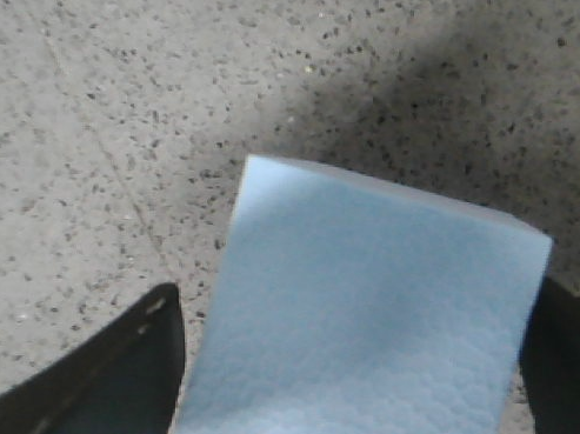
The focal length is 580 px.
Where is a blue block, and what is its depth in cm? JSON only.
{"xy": [373, 299], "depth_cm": 11.0}
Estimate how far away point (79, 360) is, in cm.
8.4
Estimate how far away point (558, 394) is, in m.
0.097
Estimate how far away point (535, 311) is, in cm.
10.5
